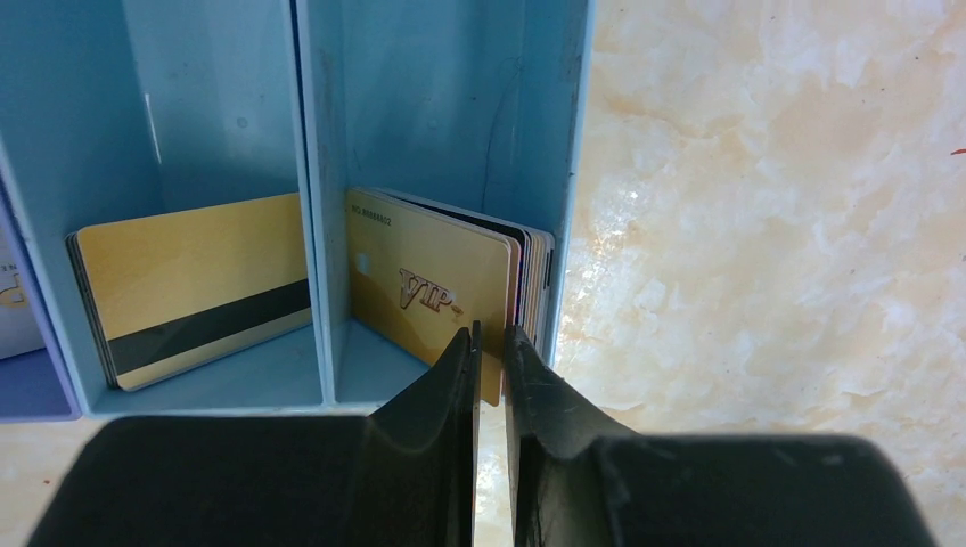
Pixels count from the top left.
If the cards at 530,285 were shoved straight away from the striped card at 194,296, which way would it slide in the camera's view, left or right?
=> right
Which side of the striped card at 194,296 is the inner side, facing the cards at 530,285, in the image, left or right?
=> right
